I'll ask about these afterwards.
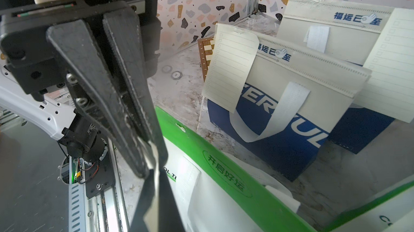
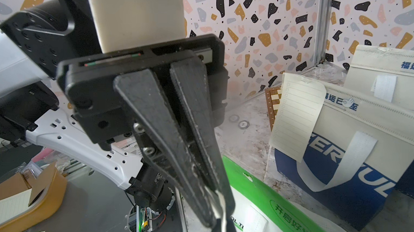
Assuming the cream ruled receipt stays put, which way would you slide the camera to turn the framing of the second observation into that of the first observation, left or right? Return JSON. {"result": "right"}
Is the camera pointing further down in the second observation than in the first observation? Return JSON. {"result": "no"}
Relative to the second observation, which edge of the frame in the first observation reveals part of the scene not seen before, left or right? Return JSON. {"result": "right"}
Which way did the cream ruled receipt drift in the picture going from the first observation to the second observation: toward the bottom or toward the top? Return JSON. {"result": "toward the bottom"}
